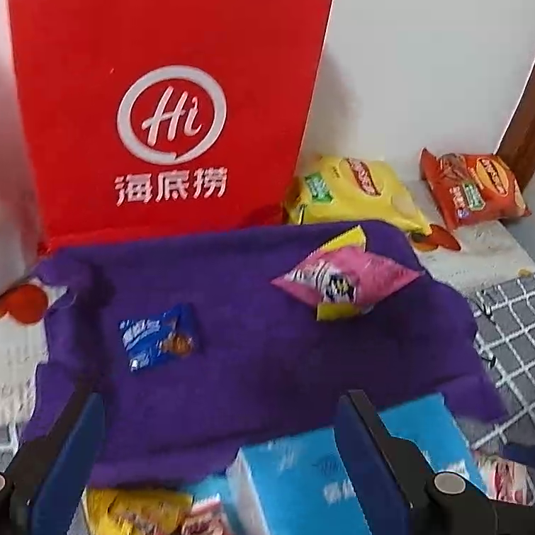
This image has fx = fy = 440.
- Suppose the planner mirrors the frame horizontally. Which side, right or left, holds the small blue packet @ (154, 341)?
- Right.
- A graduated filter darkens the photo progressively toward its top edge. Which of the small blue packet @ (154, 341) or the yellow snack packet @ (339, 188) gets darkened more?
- The yellow snack packet.
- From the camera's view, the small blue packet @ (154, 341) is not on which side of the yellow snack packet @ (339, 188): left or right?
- Right.
